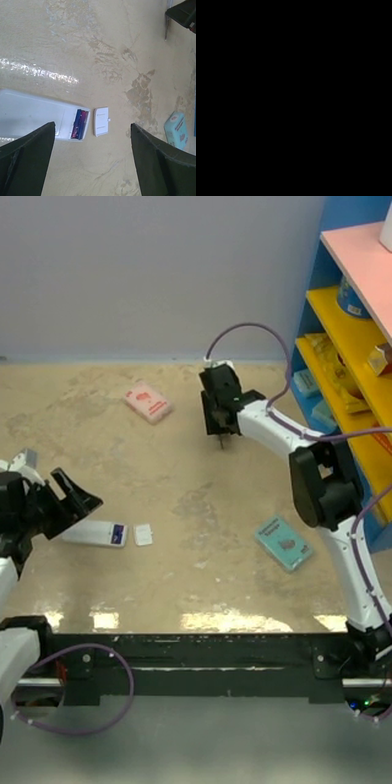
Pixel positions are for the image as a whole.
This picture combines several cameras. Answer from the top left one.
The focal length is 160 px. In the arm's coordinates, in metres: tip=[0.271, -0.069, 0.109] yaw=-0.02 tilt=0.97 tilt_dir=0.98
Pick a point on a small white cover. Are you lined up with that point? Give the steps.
Small white cover: at (101, 121)
Where the gripper would land if lowered straight down: (56, 113)
Offset right in the picture ~ 0.094 m
Offset up in the picture ~ -0.024 m
Picture right, in the arm's axes = (cos(yaw), sin(yaw)) = (cos(-0.02), sin(-0.02)) = (1.000, -0.020)
Picture up, in the arm's axes = (-sin(yaw), cos(yaw)) = (0.020, 1.000)
Move = offset right * picture right + offset up * picture up = 0.094 * (1.000, -0.020) + (-0.024) * (0.020, 1.000) = (0.094, -0.026) m
New position = tip + move = (0.271, -0.069) + (0.094, -0.026) = (0.365, -0.095) m
Distance to move = sqrt(0.094**2 + (-0.026)**2) = 0.098 m
Lined up (within 0.02 m)? 0.098 >= 0.02, so no
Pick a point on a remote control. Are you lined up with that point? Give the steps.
Remote control: at (29, 118)
Where the gripper would land if lowered straight down: (56, 113)
Offset right in the picture ~ -0.033 m
Offset up in the picture ~ -0.003 m
Picture right, in the arm's axes = (cos(yaw), sin(yaw)) = (cos(-0.02), sin(-0.02)) = (1.000, -0.020)
Picture up, in the arm's axes = (-sin(yaw), cos(yaw)) = (0.020, 1.000)
Move = offset right * picture right + offset up * picture up = -0.033 * (1.000, -0.020) + (-0.003) * (0.020, 1.000) = (-0.033, -0.002) m
New position = tip + move = (0.271, -0.069) + (-0.033, -0.002) = (0.238, -0.071) m
Distance to move = sqrt((-0.033)**2 + (-0.002)**2) = 0.033 m
Lined up (within 0.02 m)? 0.033 >= 0.02, so no
